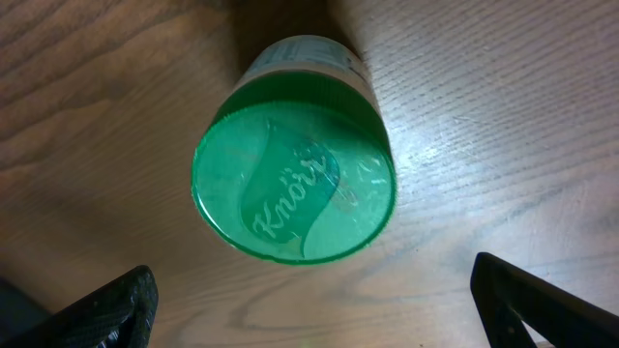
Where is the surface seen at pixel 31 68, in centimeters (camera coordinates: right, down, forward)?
(-15.0, -5.7, 16.9)

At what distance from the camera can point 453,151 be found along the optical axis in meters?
0.18

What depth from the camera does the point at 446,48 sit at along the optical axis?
0.487 feet

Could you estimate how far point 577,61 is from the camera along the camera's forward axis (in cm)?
14.7

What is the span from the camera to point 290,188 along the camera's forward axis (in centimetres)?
9.5

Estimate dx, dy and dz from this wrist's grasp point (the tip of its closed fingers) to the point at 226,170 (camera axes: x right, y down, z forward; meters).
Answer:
(-0.024, -0.035, 0.000)

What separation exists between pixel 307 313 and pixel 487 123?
0.713 ft

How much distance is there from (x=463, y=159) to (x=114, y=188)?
0.23 m

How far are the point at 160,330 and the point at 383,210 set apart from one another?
12.72 inches

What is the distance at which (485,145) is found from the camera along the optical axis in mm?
176

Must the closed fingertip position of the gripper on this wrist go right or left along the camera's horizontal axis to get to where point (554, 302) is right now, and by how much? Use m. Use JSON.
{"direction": "right", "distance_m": 0.052}

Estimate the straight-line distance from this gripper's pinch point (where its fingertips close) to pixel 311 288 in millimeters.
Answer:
180

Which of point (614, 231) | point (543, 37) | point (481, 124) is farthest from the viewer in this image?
point (614, 231)

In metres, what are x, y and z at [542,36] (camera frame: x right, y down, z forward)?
(0.108, -0.063, 0.142)

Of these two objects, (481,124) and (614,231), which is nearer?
(481,124)

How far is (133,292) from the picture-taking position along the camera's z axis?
8.3 centimetres

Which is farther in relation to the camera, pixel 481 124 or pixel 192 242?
pixel 192 242

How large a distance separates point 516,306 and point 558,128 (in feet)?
0.45

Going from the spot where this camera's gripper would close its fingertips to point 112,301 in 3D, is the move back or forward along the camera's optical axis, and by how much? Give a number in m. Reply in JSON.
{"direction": "back", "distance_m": 0.020}

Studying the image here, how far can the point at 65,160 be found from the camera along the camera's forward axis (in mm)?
205

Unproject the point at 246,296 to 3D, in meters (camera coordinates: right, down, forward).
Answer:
(-0.054, 0.109, 0.277)

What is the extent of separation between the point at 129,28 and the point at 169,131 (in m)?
0.06

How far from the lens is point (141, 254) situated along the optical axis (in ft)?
0.83

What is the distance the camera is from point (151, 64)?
16.3cm

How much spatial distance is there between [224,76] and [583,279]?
0.952 ft

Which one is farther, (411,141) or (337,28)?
(411,141)

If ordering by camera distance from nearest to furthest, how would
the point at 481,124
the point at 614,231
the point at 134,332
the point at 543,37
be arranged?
the point at 134,332, the point at 543,37, the point at 481,124, the point at 614,231
